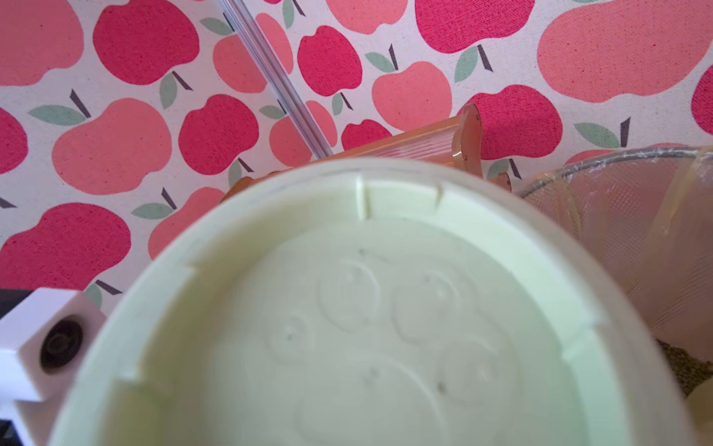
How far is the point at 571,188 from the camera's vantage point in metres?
0.305

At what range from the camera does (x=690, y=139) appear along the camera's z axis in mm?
426

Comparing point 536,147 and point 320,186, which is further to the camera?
point 536,147

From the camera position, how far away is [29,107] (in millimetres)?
562

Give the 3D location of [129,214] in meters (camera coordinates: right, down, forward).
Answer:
(-0.432, -0.018, 0.662)

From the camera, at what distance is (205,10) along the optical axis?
73.0 cm

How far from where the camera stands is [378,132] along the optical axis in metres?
0.773

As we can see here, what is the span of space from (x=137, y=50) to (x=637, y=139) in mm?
879

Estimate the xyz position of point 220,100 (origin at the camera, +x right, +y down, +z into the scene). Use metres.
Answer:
(-0.305, -0.261, 0.763)

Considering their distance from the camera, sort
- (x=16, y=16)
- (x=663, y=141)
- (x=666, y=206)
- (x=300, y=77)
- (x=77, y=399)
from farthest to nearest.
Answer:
(x=300, y=77), (x=16, y=16), (x=663, y=141), (x=666, y=206), (x=77, y=399)

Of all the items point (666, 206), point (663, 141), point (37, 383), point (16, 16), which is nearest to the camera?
point (37, 383)

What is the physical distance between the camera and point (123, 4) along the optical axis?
633 millimetres

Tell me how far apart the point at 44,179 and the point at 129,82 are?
21.2 cm

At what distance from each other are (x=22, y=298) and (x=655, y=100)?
630 millimetres

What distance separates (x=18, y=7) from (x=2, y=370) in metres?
0.698

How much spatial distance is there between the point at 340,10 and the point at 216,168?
41.2cm

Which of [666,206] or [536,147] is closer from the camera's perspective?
[666,206]

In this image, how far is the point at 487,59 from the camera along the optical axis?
52.1cm

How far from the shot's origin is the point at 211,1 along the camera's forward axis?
73.7 cm

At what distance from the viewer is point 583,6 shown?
0.407 meters

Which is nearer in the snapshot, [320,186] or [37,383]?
[320,186]

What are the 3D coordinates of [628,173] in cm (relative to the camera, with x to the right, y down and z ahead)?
(23.9, -4.1, 27.7)

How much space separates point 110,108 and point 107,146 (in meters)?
0.065
